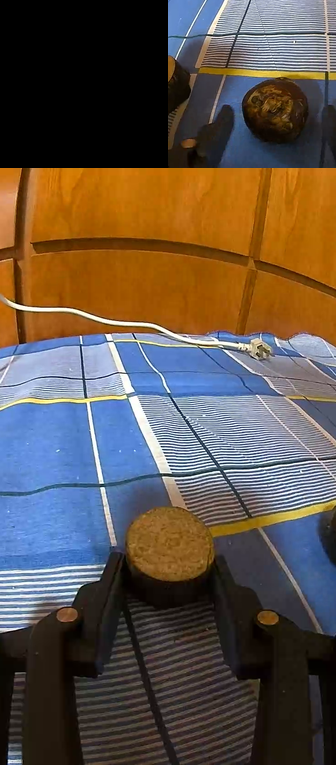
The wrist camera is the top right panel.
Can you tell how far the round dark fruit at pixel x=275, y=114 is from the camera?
~110 millimeters.
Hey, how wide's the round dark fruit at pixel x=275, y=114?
~45 millimeters.
